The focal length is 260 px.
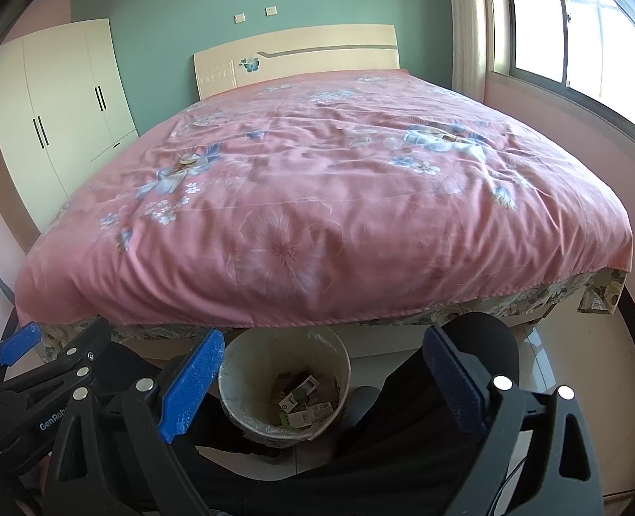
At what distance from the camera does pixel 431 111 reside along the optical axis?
655mm

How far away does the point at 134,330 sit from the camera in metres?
0.459

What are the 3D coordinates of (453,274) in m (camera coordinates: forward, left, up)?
(0.321, -0.185, -0.023)

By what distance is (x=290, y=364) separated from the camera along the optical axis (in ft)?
2.134

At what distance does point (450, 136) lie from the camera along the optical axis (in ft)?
1.630

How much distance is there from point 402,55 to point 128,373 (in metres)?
2.648

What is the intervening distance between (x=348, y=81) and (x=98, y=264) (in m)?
1.580

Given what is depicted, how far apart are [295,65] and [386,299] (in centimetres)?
222.5

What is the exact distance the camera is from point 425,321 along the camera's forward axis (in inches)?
18.26

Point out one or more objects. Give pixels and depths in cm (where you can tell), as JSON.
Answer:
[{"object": "window", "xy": [588, 38]}, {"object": "trash", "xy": [302, 400], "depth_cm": 59.7}]

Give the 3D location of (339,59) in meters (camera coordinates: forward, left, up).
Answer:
(1.730, -0.177, 1.687)

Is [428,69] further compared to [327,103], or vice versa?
[428,69]

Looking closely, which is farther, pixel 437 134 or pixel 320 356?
pixel 320 356

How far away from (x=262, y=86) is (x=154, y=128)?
87.0cm

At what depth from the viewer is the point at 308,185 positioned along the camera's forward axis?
36.0 cm

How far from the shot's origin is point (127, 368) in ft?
1.027

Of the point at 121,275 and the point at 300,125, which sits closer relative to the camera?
the point at 121,275

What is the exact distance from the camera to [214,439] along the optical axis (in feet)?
1.298
